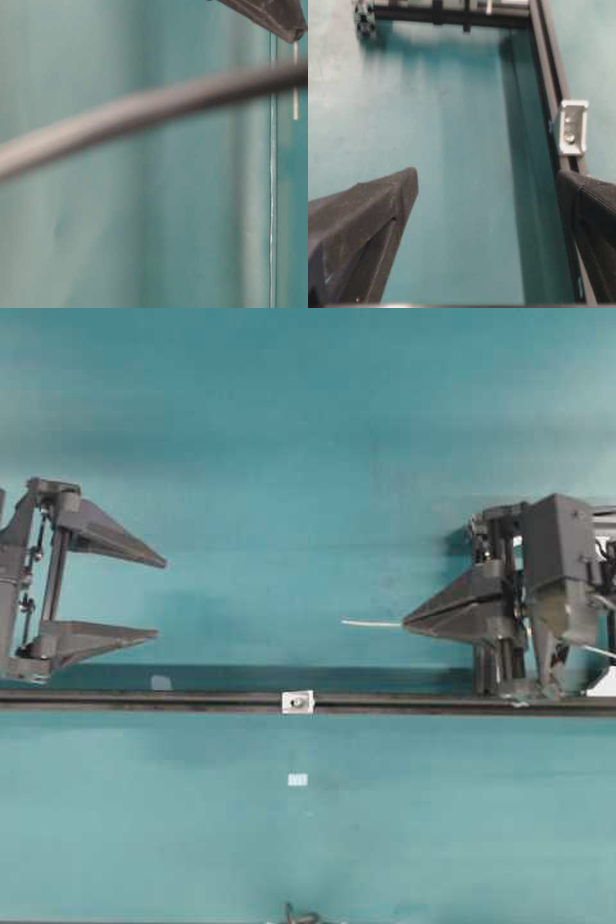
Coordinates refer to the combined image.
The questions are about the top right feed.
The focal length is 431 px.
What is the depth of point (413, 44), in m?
0.42
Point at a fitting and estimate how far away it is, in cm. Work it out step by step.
Position in the image: (571, 126)
Edges: (571, 155), (574, 99)
Span in pixels = √((574 - 571)² + (155 - 99)²) = 56 px
Actual span ≈ 3.9 cm
Depth = focal length × actual span / span in pixels = 431 × 3.9 / 56 = 30.0 cm
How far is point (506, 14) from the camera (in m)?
0.41
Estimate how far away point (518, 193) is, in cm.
32.3
